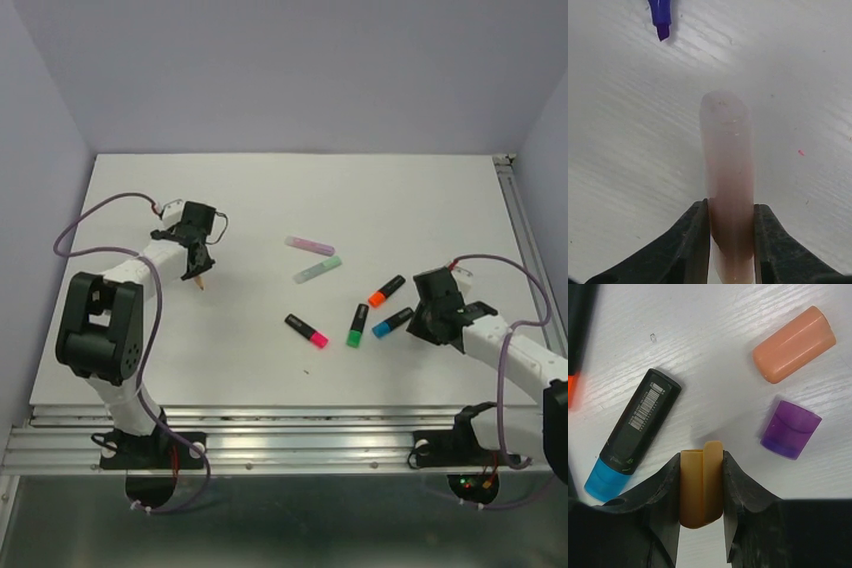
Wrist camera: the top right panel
### quick q: the spot at x=638, y=57 under 0.11 m from the cam? Reply YES or NO.
NO

### Estimate the depth separation of the spot at x=700, y=274 relative to the spot at x=683, y=275. Answer in a sentence.
How much farther the spot at x=700, y=274 is than the spot at x=683, y=275 from the camera: 0.031 m.

### Estimate the camera's range to the spot at x=648, y=40. Answer in a sentence.
The spot at x=648, y=40 lies at roughly 0.173 m from the camera.

### Find the distance between the spot at x=844, y=163 and the camera. Answer in a sentence.
In this image, the depth of the spot at x=844, y=163 is roughly 0.172 m.

### Range to the spot at x=606, y=207? Answer in a sentence.
The camera sees the spot at x=606, y=207 at a depth of 0.187 m.

### Does the spot at x=643, y=220 lie beyond 0.11 m of the camera? Reply YES or NO.
YES

### What distance is there between the spot at x=606, y=207 and the spot at x=683, y=275? Answer in a sentence.
The vector from the spot at x=606, y=207 to the spot at x=683, y=275 has a length of 0.106 m.

